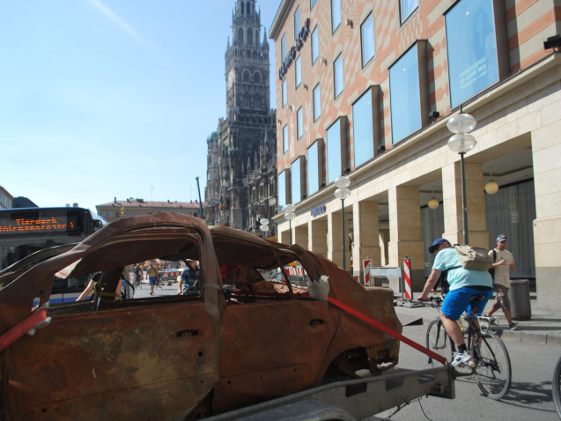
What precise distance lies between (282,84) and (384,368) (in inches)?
1412

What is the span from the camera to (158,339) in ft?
8.41

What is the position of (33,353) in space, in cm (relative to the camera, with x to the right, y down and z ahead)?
(-127, 74, 224)

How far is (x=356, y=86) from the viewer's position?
895 inches

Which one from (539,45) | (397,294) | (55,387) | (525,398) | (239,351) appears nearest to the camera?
(55,387)

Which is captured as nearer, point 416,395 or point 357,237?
point 416,395

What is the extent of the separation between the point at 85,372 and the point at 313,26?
30.5 m

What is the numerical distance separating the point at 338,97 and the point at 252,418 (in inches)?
957

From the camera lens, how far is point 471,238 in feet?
46.3

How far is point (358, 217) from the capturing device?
2250cm

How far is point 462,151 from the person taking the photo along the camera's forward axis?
404 inches

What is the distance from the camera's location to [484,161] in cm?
1462

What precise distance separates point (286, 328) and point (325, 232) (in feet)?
91.5

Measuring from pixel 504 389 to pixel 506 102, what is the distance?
33.0 ft

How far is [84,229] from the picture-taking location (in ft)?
24.1

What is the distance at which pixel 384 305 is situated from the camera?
3761 mm

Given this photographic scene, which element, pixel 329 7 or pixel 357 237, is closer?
pixel 357 237

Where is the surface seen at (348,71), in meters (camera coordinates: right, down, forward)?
(3.71, -7.60, 23.88)

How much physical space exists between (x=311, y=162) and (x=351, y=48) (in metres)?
8.33

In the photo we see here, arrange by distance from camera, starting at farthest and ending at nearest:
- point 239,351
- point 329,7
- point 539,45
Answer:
point 329,7 > point 539,45 > point 239,351

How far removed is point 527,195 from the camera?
809 inches

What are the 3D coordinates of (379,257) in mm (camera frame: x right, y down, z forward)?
(5025, 2402, 22208)

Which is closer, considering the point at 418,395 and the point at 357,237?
the point at 418,395
